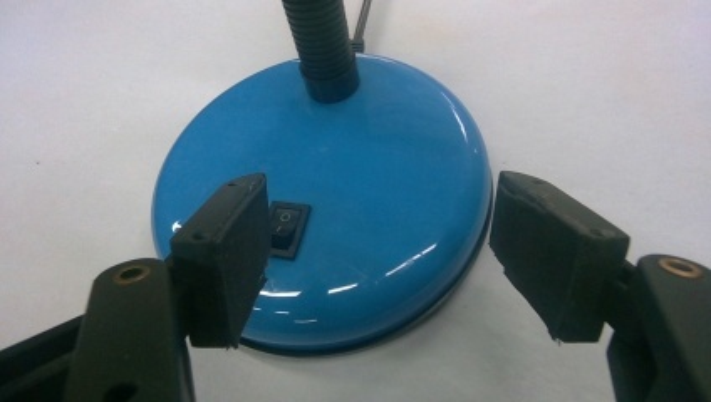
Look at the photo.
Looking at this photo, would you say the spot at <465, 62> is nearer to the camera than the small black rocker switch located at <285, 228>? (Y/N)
N
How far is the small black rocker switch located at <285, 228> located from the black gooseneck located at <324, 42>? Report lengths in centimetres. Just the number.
7.1
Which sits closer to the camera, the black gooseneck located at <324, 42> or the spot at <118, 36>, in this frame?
black gooseneck located at <324, 42>
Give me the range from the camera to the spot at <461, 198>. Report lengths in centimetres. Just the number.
12.8
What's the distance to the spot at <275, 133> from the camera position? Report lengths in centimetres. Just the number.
15.1
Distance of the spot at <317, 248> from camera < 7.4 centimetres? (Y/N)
N
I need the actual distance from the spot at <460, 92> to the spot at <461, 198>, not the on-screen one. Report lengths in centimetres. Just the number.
8.1
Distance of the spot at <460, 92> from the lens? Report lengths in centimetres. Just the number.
18.6
